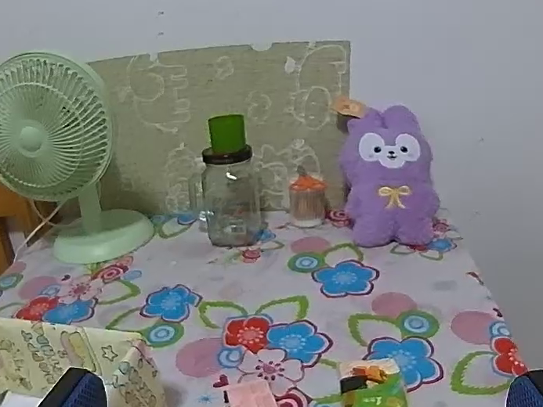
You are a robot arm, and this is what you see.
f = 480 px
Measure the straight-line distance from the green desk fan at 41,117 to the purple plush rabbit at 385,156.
~474 millimetres

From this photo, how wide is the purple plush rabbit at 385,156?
~123 millimetres

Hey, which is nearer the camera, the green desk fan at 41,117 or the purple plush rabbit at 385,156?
The green desk fan

